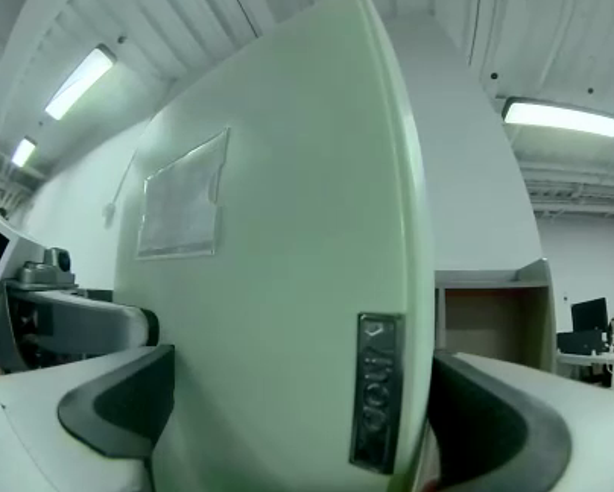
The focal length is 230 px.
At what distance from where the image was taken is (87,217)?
122.2 cm

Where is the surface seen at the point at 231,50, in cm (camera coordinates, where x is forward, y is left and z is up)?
(132.0, 55.3, 145.1)

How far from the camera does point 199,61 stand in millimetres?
1371

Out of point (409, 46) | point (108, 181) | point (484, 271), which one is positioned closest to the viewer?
point (484, 271)

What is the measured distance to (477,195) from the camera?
0.597m

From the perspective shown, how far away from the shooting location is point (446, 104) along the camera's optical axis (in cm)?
72.9

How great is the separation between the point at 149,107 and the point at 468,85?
220.5 centimetres

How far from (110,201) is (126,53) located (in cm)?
127.1

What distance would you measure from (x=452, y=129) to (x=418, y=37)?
0.778 meters

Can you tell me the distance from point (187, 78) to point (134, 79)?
0.557 m

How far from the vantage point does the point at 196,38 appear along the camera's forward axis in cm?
119.0

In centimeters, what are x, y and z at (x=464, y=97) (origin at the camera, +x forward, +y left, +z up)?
(71.1, -63.7, 57.8)

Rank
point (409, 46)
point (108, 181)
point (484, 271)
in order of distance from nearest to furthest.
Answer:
point (484, 271), point (409, 46), point (108, 181)

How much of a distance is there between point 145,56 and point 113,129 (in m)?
0.798

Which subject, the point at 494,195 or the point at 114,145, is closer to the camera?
the point at 494,195

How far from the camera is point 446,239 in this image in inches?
23.27

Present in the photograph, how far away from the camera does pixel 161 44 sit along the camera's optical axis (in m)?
1.177

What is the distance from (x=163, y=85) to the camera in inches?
60.06

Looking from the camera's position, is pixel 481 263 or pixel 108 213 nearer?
pixel 481 263

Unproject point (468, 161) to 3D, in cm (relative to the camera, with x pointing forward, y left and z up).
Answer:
(63.5, -53.1, 26.6)

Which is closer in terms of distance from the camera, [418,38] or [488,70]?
[418,38]

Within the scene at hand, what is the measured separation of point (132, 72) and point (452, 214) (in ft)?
8.065

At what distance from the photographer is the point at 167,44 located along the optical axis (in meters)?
1.189
